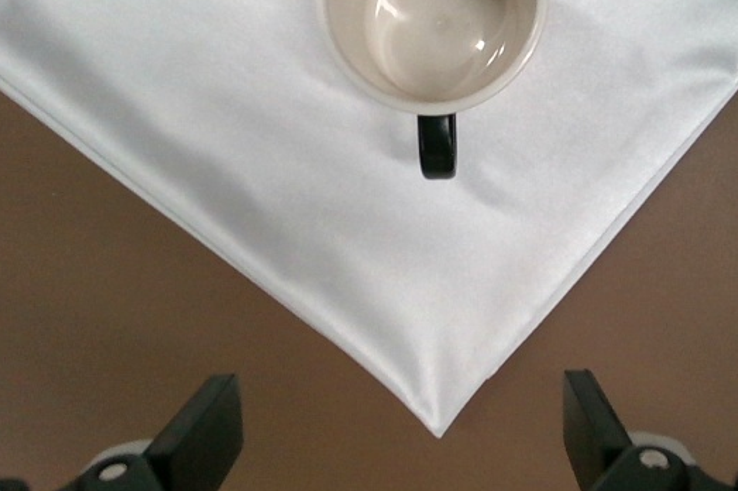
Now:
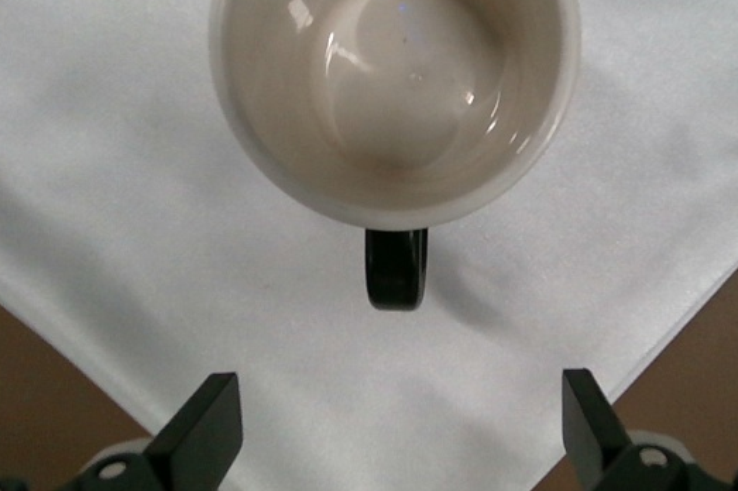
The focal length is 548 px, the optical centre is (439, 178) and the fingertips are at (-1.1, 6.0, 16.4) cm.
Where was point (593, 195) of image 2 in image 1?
[576, 104]
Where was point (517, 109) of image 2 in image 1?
[516, 42]
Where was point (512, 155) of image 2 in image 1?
[508, 66]
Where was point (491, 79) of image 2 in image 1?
[496, 22]
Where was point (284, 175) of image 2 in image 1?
[362, 87]
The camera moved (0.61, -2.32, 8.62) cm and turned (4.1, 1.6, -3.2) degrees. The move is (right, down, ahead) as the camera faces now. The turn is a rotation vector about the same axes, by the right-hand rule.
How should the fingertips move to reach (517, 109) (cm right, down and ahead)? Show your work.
In image 1: (516, 42)
Lens distortion: small
Corrected for the turn = (516, 42) rotated by (-4.1, -1.6, 3.2) degrees = (506, 87)
Parallax in y = 87 - 109 = -22 px
Pixels from centre = 87 - 178 = -91 px
Depth = (focal length * move down - pixels from centre * move ahead) / parallax = (548 * (-2.32) - (-91) * 8.62) / (-22) = (-1271.36 - (-784.42)) / (-22) = -486.94 / (-22) = 22.1 cm
Right of the camera = (x - centre x) * depth / focal length = (517 - 439) * 22.1 / 548 = 3.1 cm
Down from the camera = (y - centre y) * depth / focal length = (109 - 178) * 22.1 / 548 = -2.8 cm
From the fingertips = (right, down, depth) - fingertips = (3.1, -2.8, 22.1) - (-1.1, 6.0, 16.4) = (4.2, -8.8, 5.7) cm
Between the fingers? no
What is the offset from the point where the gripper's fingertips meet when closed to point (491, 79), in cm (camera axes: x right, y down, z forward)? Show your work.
In image 1: (496, 22)
Lens distortion: small, but the parallax is too slight for a reliable depth
Estimated depth ≈ 21.7 cm
Right of the camera = (x - centre x) * depth / focal length = (491 - 439) * 21.7 / 548 = 2.1 cm
Down from the camera = (y - centre y) * depth / focal length = (79 - 178) * 21.7 / 548 = -3.9 cm
From the fingertips = (right, down, depth) - fingertips = (2.1, -3.9, 21.7) - (-1.1, 6.0, 16.4) = (3.2, -9.9, 5.3) cm
Between the fingers? no
